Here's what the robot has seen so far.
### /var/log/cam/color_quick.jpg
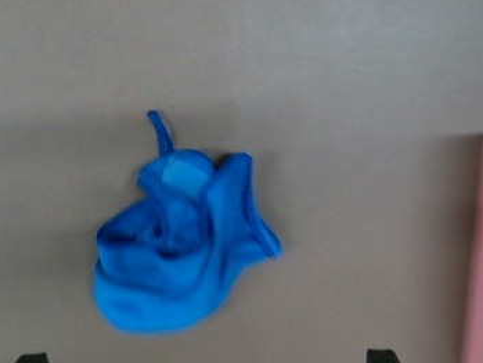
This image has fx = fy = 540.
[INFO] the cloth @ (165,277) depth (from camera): 0.383 m.
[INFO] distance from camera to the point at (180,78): 0.393 m.
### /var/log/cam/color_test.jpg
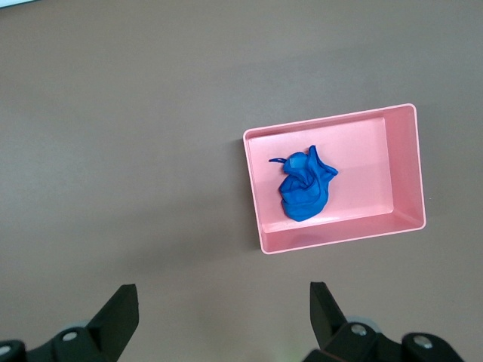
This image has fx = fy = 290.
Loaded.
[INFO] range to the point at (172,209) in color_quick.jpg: 0.378 m.
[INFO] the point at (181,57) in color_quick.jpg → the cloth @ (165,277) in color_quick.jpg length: 0.160 m.
